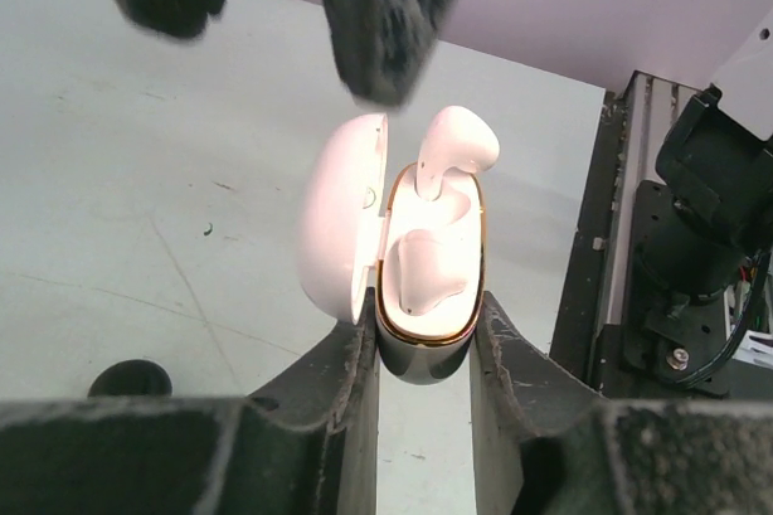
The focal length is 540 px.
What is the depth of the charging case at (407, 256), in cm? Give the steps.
Physical span ≈ 4.2 cm
Edge pixels: (307, 189), (480, 306)
Span in the image = sqrt((480 - 307)^2 + (306 - 189)^2) = 209 px
Distance from the camera = focal length * physical span / span in the image = 540 * 4.2 / 209 = 10.9 cm
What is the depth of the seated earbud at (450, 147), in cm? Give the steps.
Physical span ≈ 1.9 cm
Edge pixels: (417, 167), (488, 126)
Span in the image = sqrt((488 - 417)^2 + (167 - 126)^2) = 82 px
Distance from the camera = focal length * physical span / span in the image = 540 * 1.9 / 82 = 12.5 cm
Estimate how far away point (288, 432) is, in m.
0.04
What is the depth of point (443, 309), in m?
0.11
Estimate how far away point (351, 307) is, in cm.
10.1
